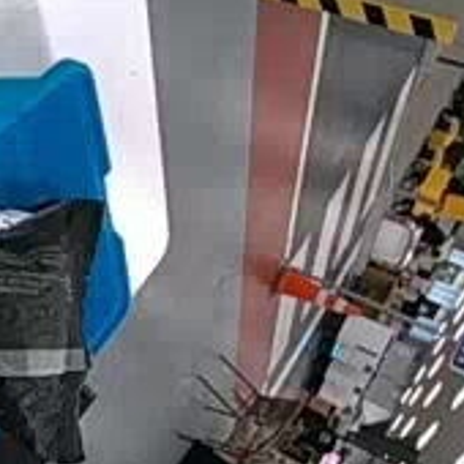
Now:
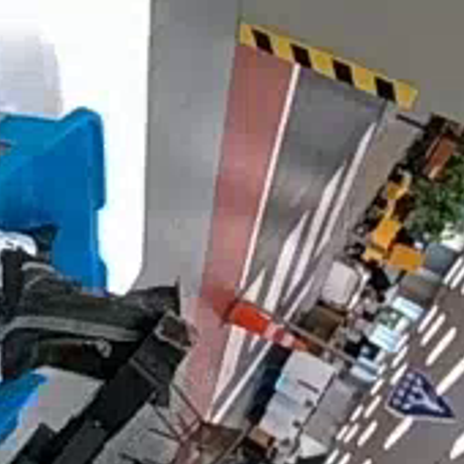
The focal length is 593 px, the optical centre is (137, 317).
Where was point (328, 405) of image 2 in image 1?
[389, 369]
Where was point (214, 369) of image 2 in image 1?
[266, 342]
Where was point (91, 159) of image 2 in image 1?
[86, 118]
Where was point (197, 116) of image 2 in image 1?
[224, 80]
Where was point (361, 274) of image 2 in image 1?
[413, 230]
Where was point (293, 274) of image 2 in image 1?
[340, 237]
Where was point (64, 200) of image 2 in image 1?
[66, 169]
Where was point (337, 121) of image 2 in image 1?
[373, 72]
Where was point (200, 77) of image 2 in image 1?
[223, 39]
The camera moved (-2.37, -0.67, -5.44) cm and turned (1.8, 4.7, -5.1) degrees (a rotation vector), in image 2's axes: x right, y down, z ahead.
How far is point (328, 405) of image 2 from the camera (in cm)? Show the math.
In image 1: (389, 369)
Lens distortion: small
Corrected for the turn = (389, 369) rotated by (-1.8, -4.7, 5.1) degrees = (328, 405)
Parallax in x = 328 - 328 = 0 px, too small to triangulate
Depth by eye ≈ 872.3 cm
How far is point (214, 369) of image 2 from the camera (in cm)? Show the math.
In image 1: (266, 342)
Lens distortion: small
Corrected for the turn = (266, 342) rotated by (-1.8, -4.7, 5.1) degrees = (213, 369)
Parallax in x = 213 - 214 = -1 px, too small to triangulate
Depth by eye ≈ 569.4 cm
